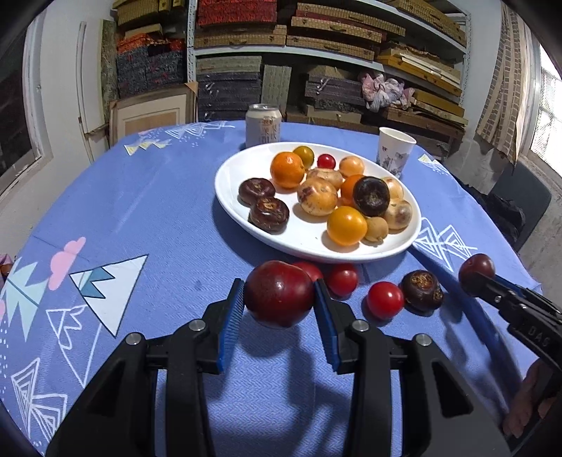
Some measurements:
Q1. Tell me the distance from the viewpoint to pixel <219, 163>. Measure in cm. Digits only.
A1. 34.4

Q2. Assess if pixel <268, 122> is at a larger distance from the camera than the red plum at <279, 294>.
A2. yep

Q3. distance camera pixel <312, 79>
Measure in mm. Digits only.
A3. 1041

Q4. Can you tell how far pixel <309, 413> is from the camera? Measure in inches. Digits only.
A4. 4.1

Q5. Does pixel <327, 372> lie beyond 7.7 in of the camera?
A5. nope

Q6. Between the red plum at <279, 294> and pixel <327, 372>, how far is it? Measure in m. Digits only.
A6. 0.082

